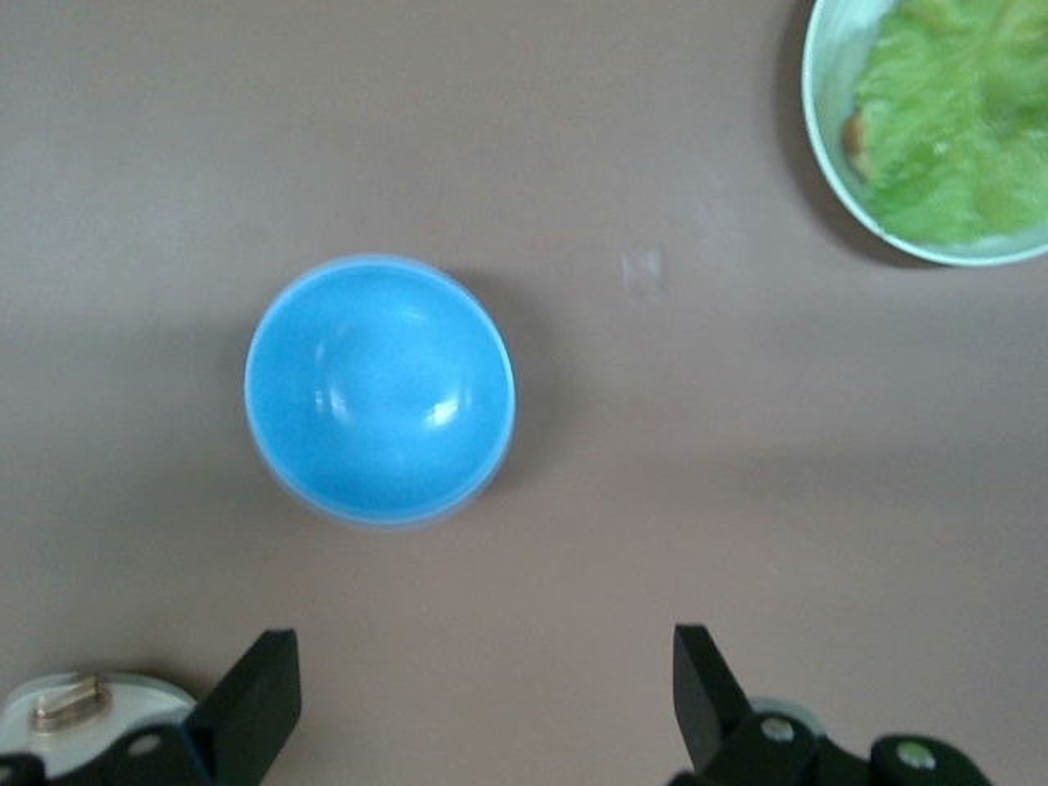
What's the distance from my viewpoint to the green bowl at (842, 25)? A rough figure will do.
about 0.32 meters
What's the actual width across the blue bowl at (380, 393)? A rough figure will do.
about 0.14 meters
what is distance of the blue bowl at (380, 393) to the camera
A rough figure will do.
about 0.37 meters
